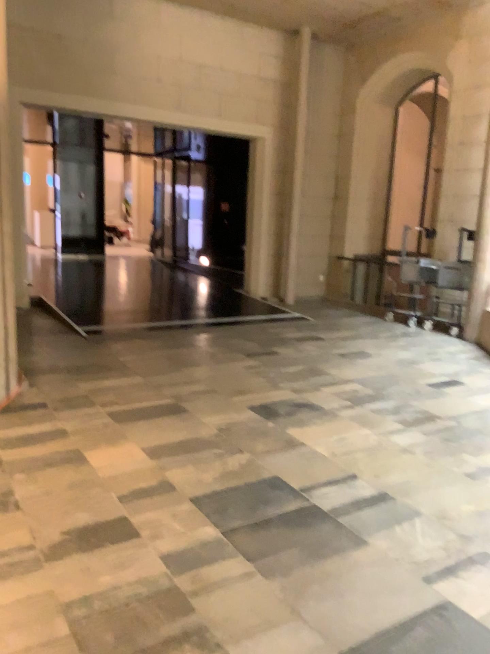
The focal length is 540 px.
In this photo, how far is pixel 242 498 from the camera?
2.95 meters

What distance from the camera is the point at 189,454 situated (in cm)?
346

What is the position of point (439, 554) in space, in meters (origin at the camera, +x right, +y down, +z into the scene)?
(0.90, 1.07, 2.53)

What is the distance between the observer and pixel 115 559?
239cm

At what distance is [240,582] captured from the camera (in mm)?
2270

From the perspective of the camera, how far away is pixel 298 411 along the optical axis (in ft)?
14.3

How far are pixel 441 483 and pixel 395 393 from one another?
1700 millimetres

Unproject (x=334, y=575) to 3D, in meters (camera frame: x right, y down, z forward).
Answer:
(0.38, 1.08, 2.35)

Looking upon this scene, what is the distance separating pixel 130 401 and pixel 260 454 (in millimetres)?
1358

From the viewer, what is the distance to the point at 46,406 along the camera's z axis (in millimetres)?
4180

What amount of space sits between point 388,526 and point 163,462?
4.52ft

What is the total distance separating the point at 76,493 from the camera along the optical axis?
9.64 ft

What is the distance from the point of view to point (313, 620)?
2.07 m

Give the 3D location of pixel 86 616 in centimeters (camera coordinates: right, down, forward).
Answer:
(-60, 110, 205)

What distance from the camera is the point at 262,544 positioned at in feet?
8.34

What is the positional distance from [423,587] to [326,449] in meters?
1.39

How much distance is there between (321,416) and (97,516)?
2053 millimetres
